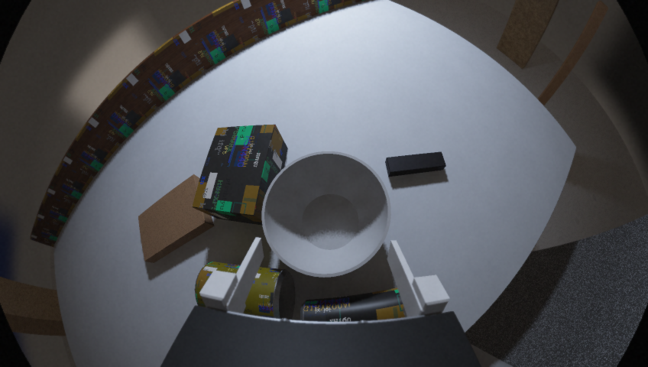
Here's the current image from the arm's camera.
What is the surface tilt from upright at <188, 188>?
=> 90 degrees
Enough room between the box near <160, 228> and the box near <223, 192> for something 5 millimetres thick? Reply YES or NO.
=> YES
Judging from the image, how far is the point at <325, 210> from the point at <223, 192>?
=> 138 millimetres
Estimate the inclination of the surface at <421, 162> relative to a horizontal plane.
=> 0 degrees
